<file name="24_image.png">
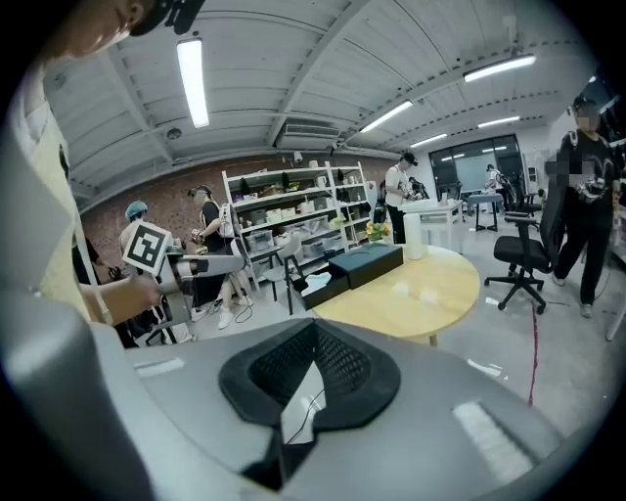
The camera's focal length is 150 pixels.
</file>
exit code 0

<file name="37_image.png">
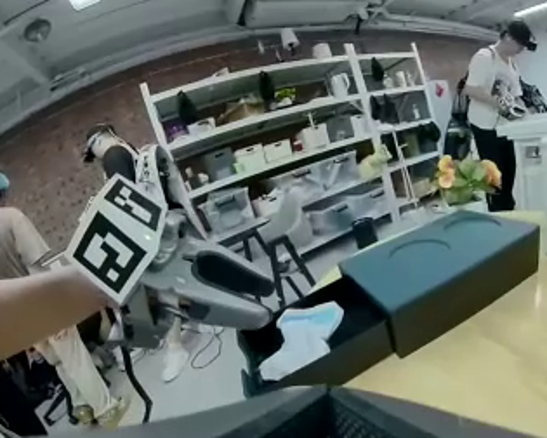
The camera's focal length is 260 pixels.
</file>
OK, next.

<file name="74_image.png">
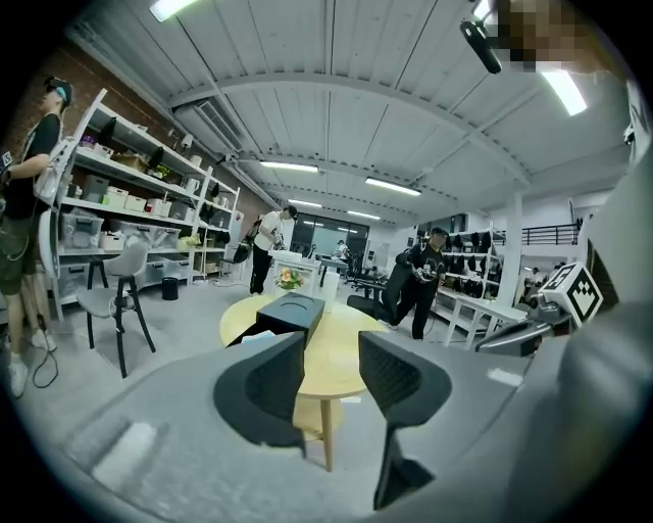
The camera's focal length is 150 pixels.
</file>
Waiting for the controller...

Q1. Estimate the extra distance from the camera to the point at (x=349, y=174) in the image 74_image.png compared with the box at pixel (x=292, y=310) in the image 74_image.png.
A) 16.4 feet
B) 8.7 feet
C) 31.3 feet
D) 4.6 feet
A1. B) 8.7 feet

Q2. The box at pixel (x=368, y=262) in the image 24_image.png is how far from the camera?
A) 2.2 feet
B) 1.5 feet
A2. B) 1.5 feet

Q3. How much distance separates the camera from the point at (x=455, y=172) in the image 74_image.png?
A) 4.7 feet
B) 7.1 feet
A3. B) 7.1 feet

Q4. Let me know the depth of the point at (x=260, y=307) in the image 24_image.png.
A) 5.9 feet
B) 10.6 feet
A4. A) 5.9 feet

